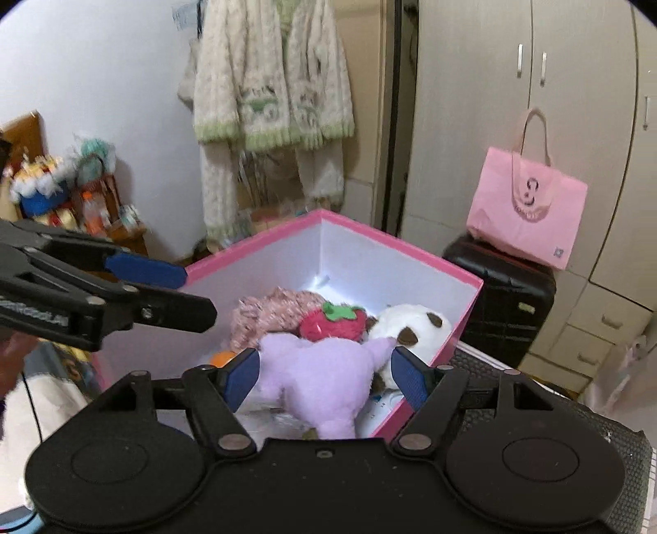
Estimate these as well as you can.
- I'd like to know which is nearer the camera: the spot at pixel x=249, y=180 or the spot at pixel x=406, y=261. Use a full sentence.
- Checking the spot at pixel x=249, y=180 against the spot at pixel x=406, y=261, the one with less depth is the spot at pixel x=406, y=261.
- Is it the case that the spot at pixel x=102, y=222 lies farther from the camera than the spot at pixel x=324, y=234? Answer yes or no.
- yes
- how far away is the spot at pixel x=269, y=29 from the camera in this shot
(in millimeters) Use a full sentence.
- By my estimate, the spot at pixel x=269, y=29 is 663 mm from the camera.
